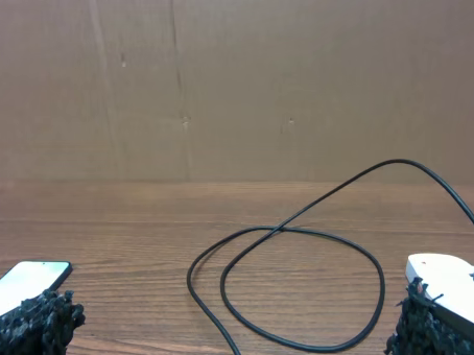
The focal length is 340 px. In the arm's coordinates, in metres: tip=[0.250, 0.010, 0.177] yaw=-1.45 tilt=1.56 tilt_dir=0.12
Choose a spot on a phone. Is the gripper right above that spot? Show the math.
Phone: at (36, 276)
Spot straight below the gripper: below the picture
Error right in the picture ≈ -0.256 m
Error up in the picture ≈ 0.250 m
Picture right, in the arm's axes = (cos(yaw), sin(yaw)) = (cos(-1.45), sin(-1.45)) = (0.121, -0.993)
Picture up, in the arm's axes = (-sin(yaw), cos(yaw)) = (0.993, 0.121)
Move = error right × picture right + error up × picture up = -0.256 × (0.121, -0.993) + 0.250 × (0.993, 0.121) = (0.217, 0.284) m
New position = tip + move = (0.250, 0.010) + (0.217, 0.284) = (0.467, 0.294) m
Length of the move = √(0.217² + 0.284²) = 0.357 m
Lined up (within 0.02 m)? 0.357 ≥ 0.02, so no
